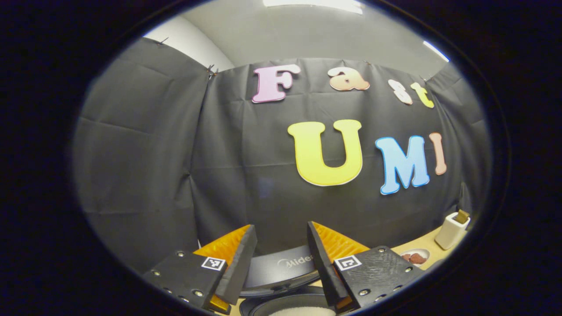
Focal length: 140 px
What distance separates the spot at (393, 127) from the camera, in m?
Looks like 0.568 metres.
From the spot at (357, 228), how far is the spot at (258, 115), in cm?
About 81.7 centimetres.
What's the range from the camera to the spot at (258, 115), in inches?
Roughly 27.4 inches.
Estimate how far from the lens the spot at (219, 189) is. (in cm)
The spot at (219, 189) sits about 62.5 centimetres away.
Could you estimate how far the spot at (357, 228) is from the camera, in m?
0.529 metres or so.
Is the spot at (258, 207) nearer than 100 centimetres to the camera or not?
yes
